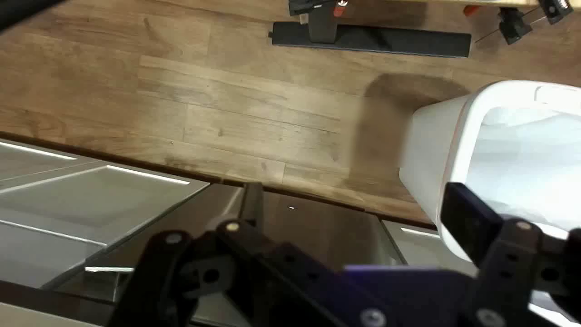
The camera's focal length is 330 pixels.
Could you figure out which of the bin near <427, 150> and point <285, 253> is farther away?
the bin near <427, 150>
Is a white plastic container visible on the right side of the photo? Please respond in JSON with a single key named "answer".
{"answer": "yes"}
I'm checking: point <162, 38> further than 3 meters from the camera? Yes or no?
no
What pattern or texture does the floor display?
Wood-grain planks
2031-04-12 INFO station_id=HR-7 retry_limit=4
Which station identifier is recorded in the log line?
HR-7
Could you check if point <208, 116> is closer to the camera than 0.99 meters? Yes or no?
no
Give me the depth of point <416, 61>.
1.22 meters
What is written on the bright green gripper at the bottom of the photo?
The gripper at the bottom of the photo is black, not bright green, and no writing is legible on it.
